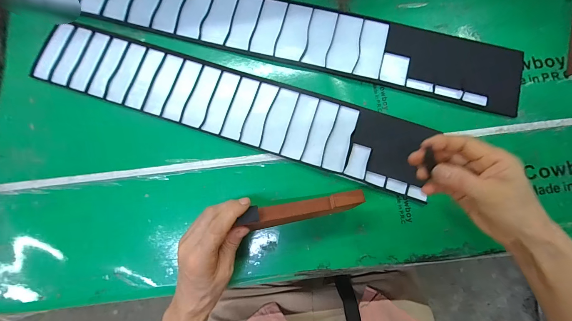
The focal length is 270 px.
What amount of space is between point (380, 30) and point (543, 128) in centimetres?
25.3

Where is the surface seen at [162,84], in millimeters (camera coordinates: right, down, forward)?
(-172, -106, 373)

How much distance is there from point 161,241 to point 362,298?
0.981 feet

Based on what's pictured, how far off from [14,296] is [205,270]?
280 mm

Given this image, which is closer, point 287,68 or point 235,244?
point 235,244

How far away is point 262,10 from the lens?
1.286 feet

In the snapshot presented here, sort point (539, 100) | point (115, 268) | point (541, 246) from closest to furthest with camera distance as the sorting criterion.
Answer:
1. point (541, 246)
2. point (115, 268)
3. point (539, 100)

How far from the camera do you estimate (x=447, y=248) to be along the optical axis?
13.17 inches

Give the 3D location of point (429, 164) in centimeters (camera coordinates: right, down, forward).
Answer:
(13.5, 0.4, 25.3)

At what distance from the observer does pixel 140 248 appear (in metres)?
0.340

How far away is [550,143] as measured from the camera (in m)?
0.352

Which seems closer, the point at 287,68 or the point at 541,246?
the point at 541,246

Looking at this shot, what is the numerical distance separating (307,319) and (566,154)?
0.413 metres

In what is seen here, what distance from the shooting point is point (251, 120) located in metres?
0.362

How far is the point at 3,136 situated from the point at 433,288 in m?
1.194

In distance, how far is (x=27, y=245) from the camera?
33.6 centimetres

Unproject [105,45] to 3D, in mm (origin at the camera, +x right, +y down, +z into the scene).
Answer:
(-260, -165, 386)

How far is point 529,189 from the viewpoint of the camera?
0.233 metres

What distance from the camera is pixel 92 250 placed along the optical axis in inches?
13.30

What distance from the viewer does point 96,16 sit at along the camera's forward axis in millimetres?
387

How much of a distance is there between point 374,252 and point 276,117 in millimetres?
213

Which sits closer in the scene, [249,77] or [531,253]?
[531,253]

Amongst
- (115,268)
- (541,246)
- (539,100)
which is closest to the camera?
(541,246)
